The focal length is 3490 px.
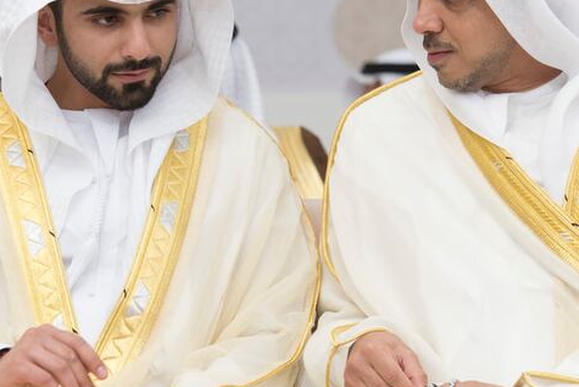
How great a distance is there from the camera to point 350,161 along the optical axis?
8.34m

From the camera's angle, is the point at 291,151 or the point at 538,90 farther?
the point at 291,151

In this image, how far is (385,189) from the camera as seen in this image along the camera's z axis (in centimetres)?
816

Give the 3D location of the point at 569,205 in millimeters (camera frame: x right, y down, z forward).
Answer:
(624, 27, 7762)

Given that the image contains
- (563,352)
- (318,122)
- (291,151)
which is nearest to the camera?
(563,352)

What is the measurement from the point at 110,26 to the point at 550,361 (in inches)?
56.3

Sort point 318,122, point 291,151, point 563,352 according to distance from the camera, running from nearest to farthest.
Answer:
point 563,352 < point 291,151 < point 318,122

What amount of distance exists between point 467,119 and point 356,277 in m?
0.45

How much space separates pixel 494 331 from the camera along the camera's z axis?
25.3ft

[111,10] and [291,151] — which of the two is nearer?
[111,10]

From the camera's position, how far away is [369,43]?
695 inches

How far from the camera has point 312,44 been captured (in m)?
17.6

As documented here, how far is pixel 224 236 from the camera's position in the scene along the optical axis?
8227 mm

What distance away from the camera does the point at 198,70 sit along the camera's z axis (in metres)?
8.54

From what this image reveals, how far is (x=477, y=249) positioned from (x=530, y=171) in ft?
0.77

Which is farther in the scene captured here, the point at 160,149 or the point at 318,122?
the point at 318,122

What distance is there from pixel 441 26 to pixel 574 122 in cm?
40

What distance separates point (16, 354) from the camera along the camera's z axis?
23.7 ft

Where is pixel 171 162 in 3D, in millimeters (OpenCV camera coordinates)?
(-283, -73, 8343)

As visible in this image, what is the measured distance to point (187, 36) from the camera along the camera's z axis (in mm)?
8717

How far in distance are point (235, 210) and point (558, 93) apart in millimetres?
833

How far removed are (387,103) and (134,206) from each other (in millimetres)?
690

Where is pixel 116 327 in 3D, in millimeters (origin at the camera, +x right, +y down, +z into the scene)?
(-394, 305, 7931)
